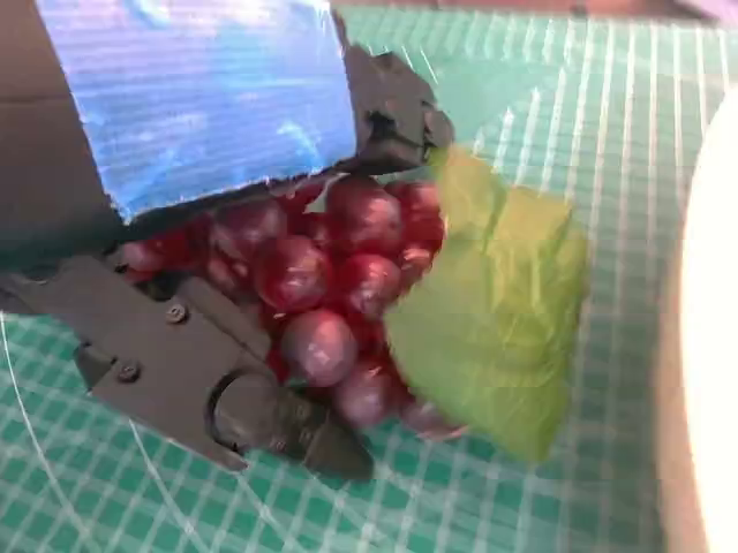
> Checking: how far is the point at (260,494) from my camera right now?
0.123 meters
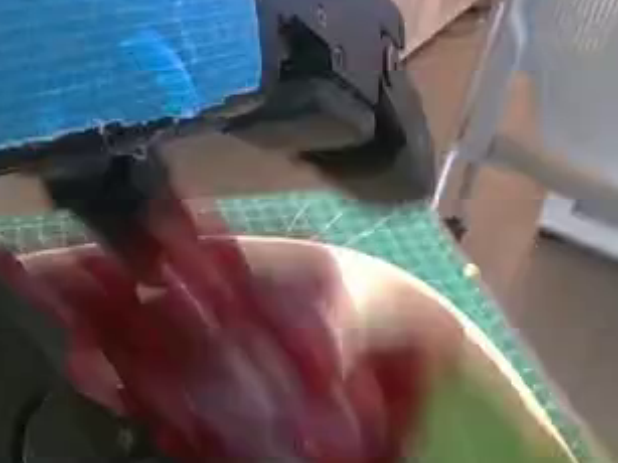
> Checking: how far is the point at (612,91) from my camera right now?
0.942 meters
